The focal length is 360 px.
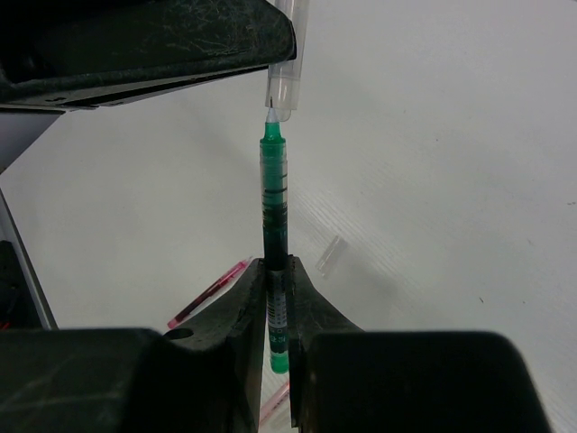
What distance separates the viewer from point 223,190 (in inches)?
17.22

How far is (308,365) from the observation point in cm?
4.5

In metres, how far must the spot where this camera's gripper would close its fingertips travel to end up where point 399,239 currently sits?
0.228

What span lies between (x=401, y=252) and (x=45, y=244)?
1.618 feet

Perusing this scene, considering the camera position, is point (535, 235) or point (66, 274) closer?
point (535, 235)

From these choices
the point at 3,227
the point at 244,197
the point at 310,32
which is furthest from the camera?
the point at 3,227

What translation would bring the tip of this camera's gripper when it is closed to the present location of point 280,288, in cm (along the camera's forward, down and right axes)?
(-0.8, 0.8, 0.1)

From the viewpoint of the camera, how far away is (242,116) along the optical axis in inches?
18.41

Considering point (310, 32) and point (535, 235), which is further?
point (310, 32)

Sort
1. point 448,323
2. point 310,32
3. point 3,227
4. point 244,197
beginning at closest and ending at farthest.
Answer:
point 448,323, point 244,197, point 310,32, point 3,227

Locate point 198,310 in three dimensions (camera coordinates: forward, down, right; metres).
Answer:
(0.394, 0.101, -0.101)

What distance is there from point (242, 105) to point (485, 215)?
32.2cm

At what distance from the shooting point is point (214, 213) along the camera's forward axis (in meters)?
0.431

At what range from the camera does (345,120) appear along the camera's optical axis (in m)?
0.413

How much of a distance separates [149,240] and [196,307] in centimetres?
11.7

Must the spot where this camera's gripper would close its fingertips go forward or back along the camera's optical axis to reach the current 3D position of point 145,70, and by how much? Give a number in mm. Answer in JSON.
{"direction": "back", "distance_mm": 47}

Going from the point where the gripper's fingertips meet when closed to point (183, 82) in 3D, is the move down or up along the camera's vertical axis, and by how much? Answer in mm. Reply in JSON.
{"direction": "up", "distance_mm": 66}

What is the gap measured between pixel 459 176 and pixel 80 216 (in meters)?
0.494

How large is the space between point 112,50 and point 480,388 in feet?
0.377

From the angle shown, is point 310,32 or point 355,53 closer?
point 355,53

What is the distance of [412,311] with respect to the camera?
1.056 feet

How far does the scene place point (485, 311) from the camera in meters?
0.303

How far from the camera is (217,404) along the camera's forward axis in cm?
6.3

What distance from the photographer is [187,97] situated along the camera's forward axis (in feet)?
1.683

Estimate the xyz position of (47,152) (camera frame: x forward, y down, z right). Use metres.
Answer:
(0.582, -0.109, -0.402)

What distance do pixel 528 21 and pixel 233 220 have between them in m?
0.391

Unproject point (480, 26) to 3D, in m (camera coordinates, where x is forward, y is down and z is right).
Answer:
(0.397, -0.217, 0.214)
